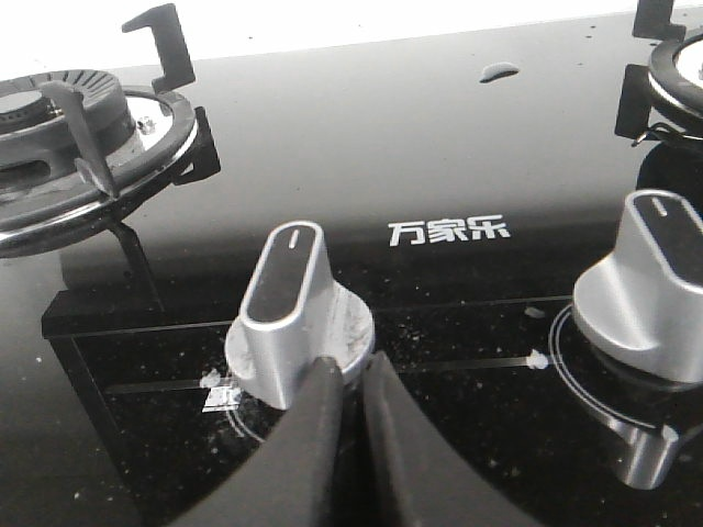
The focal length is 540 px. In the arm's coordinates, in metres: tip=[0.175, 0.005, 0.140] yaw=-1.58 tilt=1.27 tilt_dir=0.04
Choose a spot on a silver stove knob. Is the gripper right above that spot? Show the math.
Silver stove knob: at (288, 313)
Spot straight below the gripper: (367, 476)
Error right in the image ≈ -0.013 m
Error up in the image ≈ 0.019 m
Image right, in the arm's axes = (cos(yaw), sin(yaw)) = (cos(-1.58), sin(-1.58)) = (-0.009, -1.000)
Image up, in the arm's axes = (-sin(yaw), cos(yaw)) = (1.000, -0.009)
Move = error right × image right + error up × image up = -0.013 × (-0.009, -1.000) + 0.019 × (1.000, -0.009) = (0.019, 0.013) m
Target = tip + move = (0.175, 0.005) + (0.019, 0.013) = (0.194, 0.018) m
Length of the move = √(0.019² + 0.013²) = 0.023 m
Lined up (within 0.02 m)? 0.023 ≥ 0.02, so no
